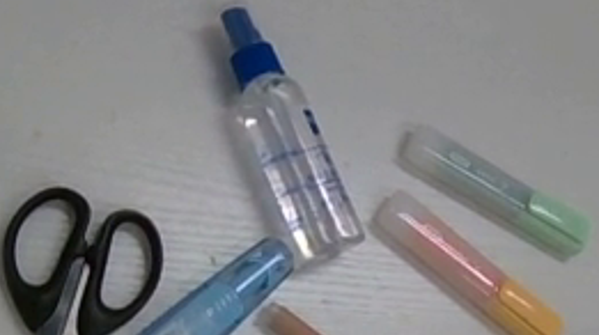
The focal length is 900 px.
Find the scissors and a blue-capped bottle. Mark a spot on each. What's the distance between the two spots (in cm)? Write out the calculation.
Scissors: at (42, 304), depth ≈ 36.5 cm
Blue-capped bottle: at (301, 189), depth ≈ 41.9 cm
Difference in the image plane ≈ 11.1 cm
Depth difference = 41.9 − 36.5 = 5.4 cm
Straight-line distance = √(difference in the image plane² + depth difference²) = √(11.1² + 5.4²) = 12.3 cm
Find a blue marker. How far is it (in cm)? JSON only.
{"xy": [200, 322], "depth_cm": 38.7}
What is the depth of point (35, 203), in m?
0.37
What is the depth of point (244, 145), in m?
0.43
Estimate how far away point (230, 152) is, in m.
0.43
